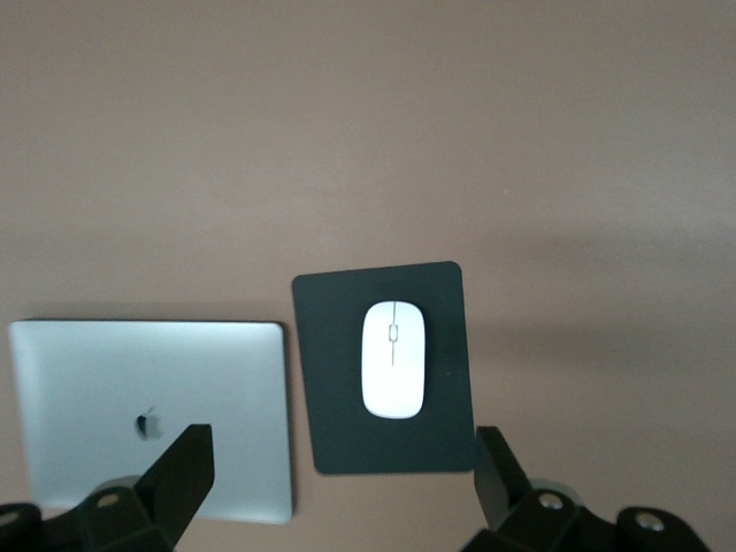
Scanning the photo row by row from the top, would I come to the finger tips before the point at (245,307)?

no

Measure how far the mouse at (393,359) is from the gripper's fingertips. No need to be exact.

0.25 metres

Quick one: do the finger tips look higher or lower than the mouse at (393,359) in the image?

lower

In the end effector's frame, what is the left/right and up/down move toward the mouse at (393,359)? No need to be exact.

right: 0.03 metres, then down: 0.03 metres

